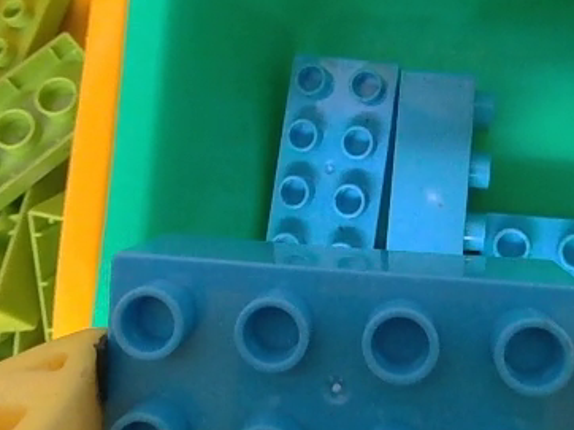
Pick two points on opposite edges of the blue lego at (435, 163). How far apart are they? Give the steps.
Physical size ≈ 2.4 cm
Edges: (394, 160), (489, 167)
Size in the image = √((489 - 394)² + (167 - 160)²) = 95 px
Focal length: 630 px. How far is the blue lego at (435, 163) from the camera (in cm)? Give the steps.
Distance from the camera = focal length · physical size / size in the image = 630 · 2.4 / 95 = 15.9 cm
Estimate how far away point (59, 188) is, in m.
0.196
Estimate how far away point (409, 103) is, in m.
0.160
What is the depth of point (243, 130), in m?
0.169
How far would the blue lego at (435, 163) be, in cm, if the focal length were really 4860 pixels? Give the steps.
Distance from the camera = focal length · physical size / size in the image = 4860 · 2.4 / 95 = 122.8 cm
